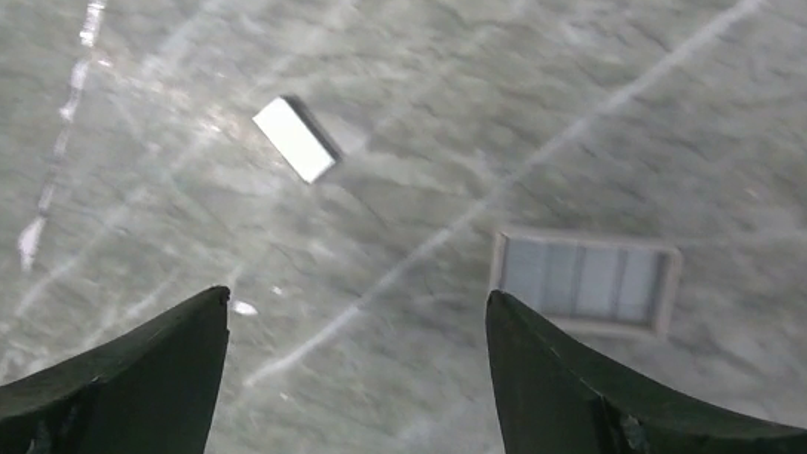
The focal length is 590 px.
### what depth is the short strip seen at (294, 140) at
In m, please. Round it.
Roughly 0.19 metres from the viewpoint.

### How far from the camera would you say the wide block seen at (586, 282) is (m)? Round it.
The wide block seen at (586, 282) sits about 0.19 metres away.

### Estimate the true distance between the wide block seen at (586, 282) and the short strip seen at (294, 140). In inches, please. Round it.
I get 4 inches.

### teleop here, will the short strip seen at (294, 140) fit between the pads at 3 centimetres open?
yep

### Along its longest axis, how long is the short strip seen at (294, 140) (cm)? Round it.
It's 3 centimetres long.

